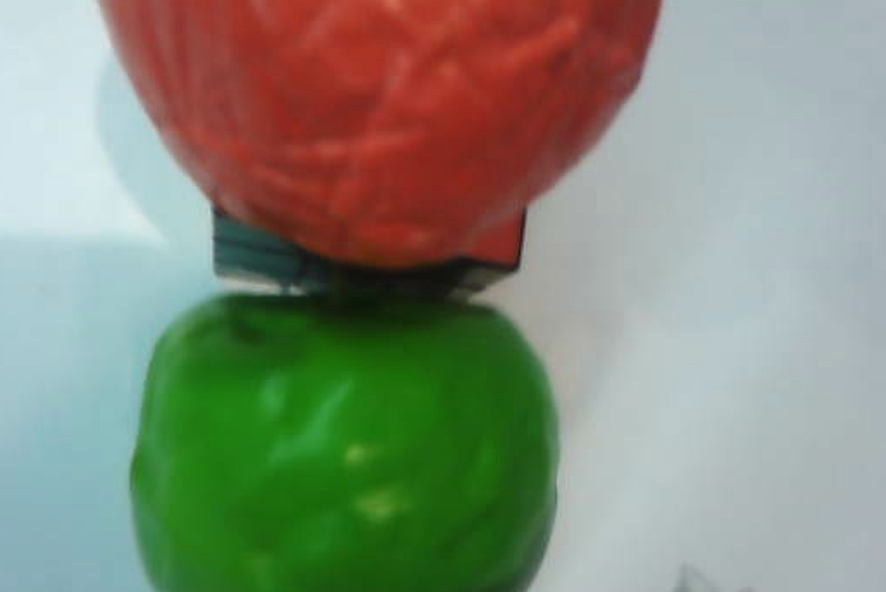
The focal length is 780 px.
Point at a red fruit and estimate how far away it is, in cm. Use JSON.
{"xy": [371, 97], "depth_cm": 7.9}
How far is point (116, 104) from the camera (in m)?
0.185
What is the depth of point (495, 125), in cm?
8.3
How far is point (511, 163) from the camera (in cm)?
8.7
